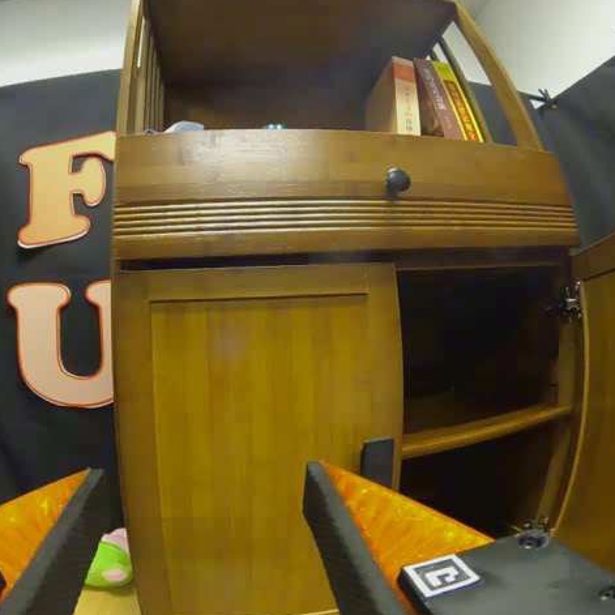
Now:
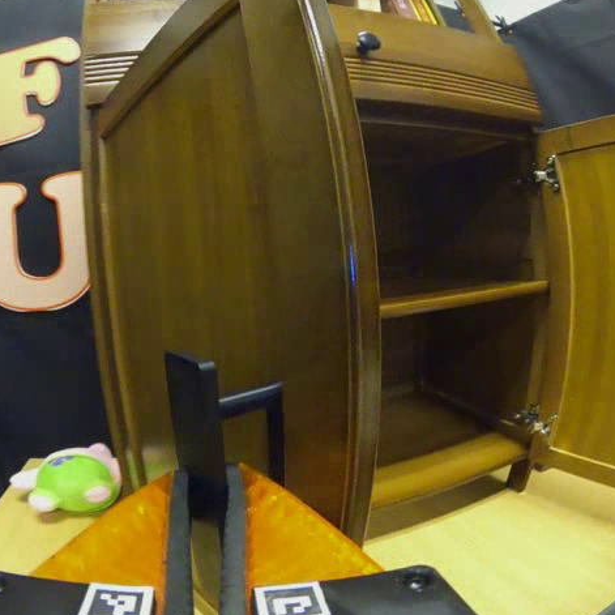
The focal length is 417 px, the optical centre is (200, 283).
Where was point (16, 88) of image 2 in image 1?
[63, 184]
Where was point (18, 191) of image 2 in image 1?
[63, 292]
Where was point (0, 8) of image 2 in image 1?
[49, 91]
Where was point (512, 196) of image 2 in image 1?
[543, 319]
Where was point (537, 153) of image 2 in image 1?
[570, 278]
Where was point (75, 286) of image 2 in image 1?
[108, 391]
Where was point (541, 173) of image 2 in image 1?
[570, 299]
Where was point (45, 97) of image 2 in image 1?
[90, 197]
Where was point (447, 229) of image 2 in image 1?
[479, 345]
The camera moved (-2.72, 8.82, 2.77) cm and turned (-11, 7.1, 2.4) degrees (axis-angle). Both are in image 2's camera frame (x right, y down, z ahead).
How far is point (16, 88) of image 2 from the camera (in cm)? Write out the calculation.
In image 1: (63, 184)
Lens distortion: too large to triangulate
Estimated depth ≈ 82.7 cm
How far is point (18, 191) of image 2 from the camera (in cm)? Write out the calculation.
In image 1: (63, 292)
Lens distortion: too large to triangulate
Estimated depth ≈ 83.9 cm
